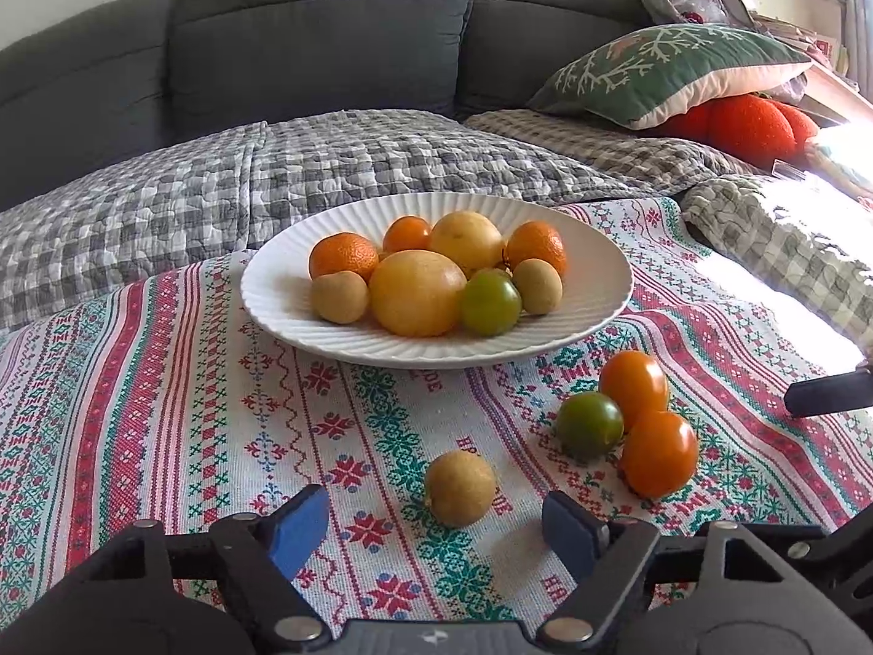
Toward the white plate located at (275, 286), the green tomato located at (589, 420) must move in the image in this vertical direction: up.
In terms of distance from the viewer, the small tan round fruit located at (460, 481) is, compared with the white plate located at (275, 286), closer.
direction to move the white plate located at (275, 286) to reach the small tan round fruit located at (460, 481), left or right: right
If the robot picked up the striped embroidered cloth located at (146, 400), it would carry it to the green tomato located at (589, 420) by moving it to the right in the frame.
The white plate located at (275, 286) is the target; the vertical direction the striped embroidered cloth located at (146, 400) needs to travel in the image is up.
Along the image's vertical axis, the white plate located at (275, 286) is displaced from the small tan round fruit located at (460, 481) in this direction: up.
